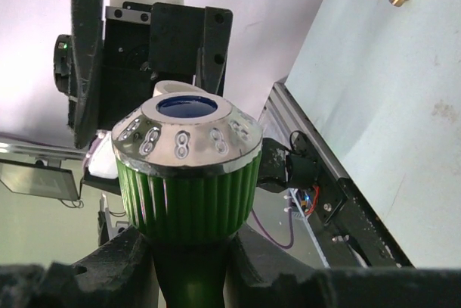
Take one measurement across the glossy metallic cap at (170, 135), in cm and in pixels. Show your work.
Real size ~ 3.6 cm
Edge pixels: (112, 135), (261, 135)
Size in pixels = 261 - 112 = 149 px
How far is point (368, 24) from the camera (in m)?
0.541
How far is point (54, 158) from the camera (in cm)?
89.2
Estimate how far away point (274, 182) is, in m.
0.570
